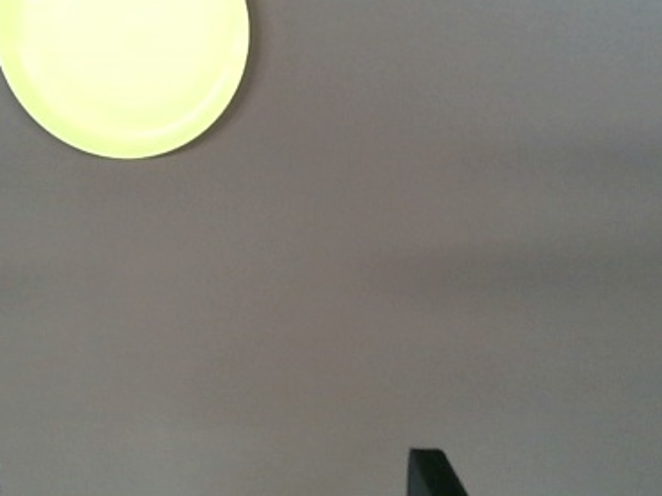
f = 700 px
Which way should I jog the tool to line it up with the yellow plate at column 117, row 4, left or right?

left

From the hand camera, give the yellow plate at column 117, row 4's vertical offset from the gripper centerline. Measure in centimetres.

17 cm up

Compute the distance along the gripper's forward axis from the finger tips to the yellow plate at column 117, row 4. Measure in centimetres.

37 cm

